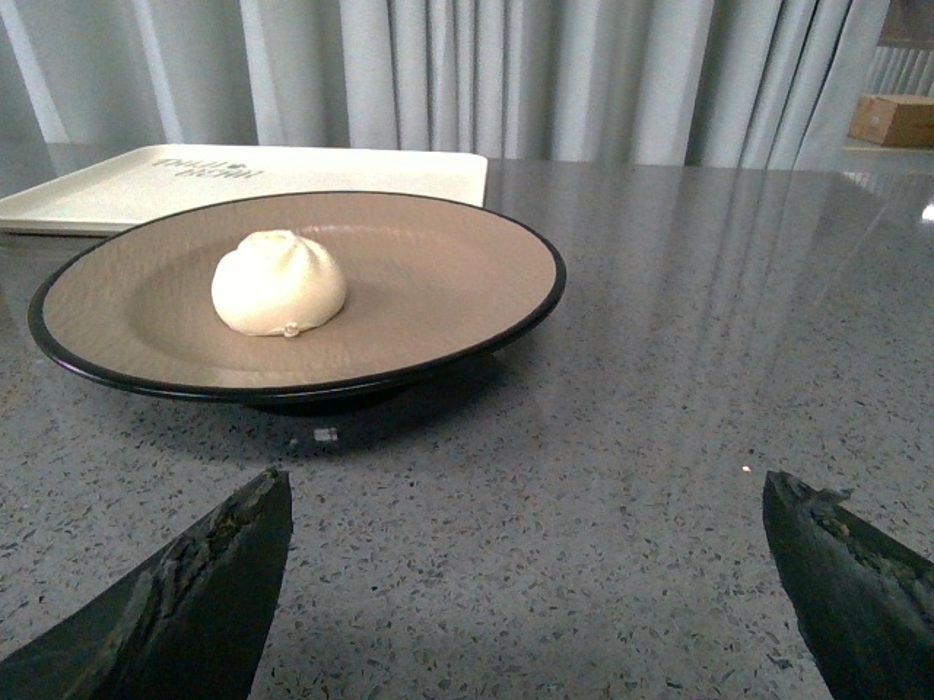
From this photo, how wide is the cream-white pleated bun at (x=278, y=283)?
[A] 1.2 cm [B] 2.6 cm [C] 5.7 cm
[C]
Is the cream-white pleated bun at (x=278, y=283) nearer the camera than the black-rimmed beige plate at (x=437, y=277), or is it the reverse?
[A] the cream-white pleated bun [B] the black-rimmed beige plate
[A]
